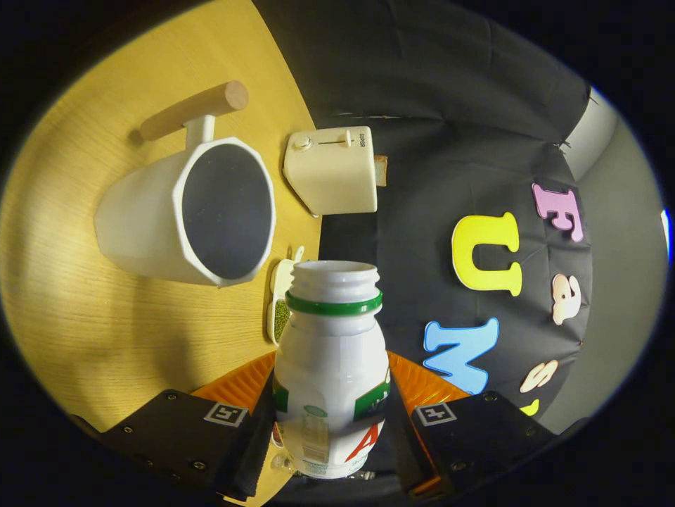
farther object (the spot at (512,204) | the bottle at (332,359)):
The spot at (512,204).
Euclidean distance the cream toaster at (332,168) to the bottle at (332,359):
35.5 centimetres.
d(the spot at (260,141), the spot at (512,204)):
85.0 centimetres.
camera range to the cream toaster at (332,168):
36.7 centimetres.
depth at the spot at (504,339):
57.4 centimetres.
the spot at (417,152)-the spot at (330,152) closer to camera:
The spot at (330,152).
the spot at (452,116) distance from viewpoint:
72.2 centimetres.
